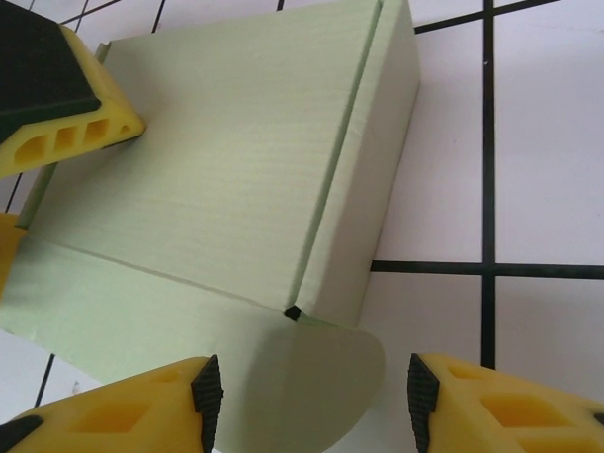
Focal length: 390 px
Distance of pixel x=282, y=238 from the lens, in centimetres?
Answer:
10.6
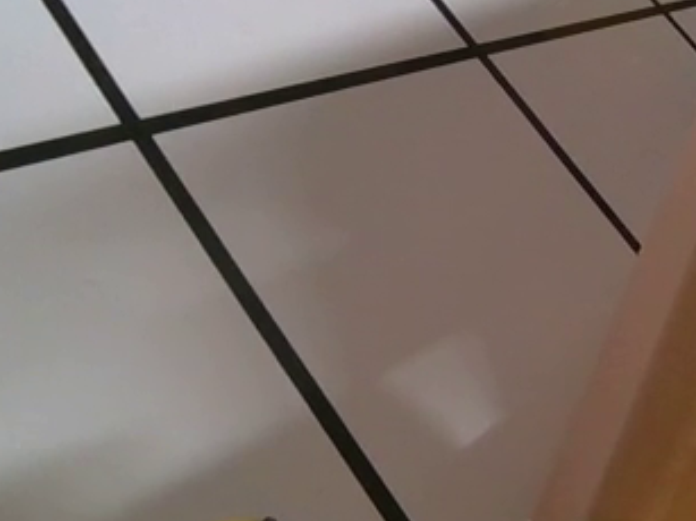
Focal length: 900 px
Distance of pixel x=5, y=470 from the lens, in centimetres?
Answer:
12.3
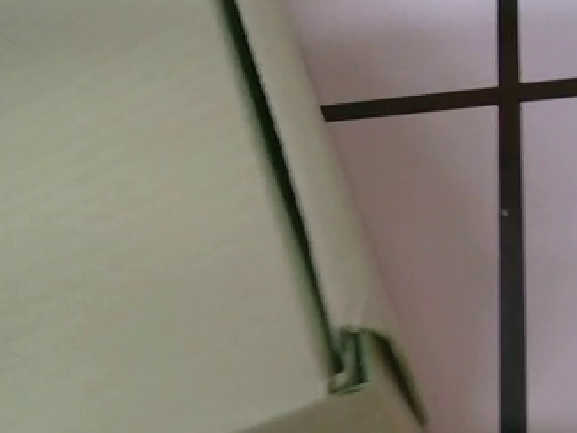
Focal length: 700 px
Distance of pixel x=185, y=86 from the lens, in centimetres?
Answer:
9.3
